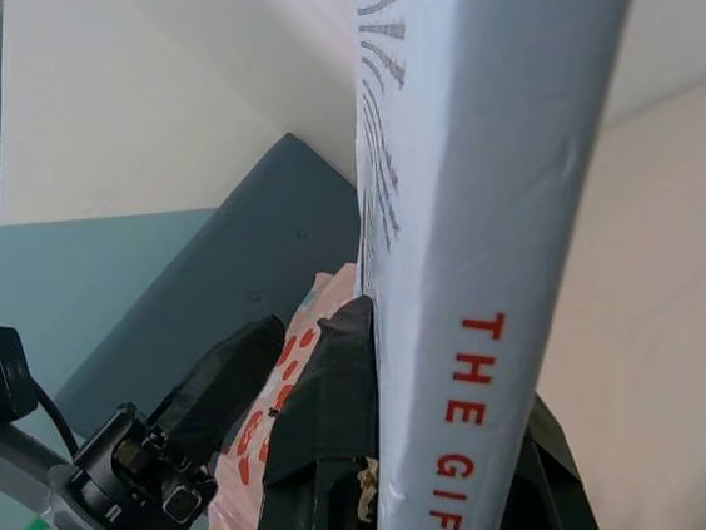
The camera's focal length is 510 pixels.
closest to cam between the spot at pixel (153, 519) and the spot at pixel (621, 441)?
A: the spot at pixel (153, 519) B: the spot at pixel (621, 441)
A
how far past the spot at pixel (432, 452) is the spot at pixel (242, 475), depth-wise
A: 76.0cm B: 35.1cm
A
Is the spot at pixel (426, 466) nearer the camera than the spot at pixel (619, 376), or is it the reverse?
A: the spot at pixel (619, 376) B: the spot at pixel (426, 466)
B
How far does the spot at pixel (153, 519) sit from the spot at pixel (426, 466)?
A: 19.1cm B: 32.5cm
A
I'd like the distance from the camera to the spot at pixel (481, 406).
A: 6.3cm B: 4.1cm
A
I want to know how far the spot at pixel (621, 441) is from the spot at pixel (481, 406).
A: 49.1cm B: 29.3cm
A
